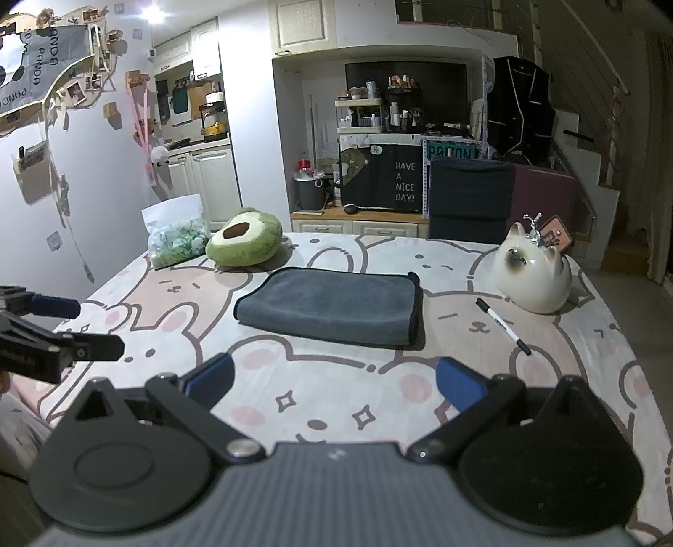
What's the camera depth reading for the spot at x=398, y=185? Use centimetres. Just the number.
213.3
What's the camera's distance to the spot at x=190, y=91? Use centimetres. Just the number.
239.9
Estimate depth: the spot at x=266, y=533. Use centimetres. Just the number.
3.5
Which object lies further away from the lens, the spot at x=406, y=345 or the spot at x=429, y=117?
spot at x=429, y=117
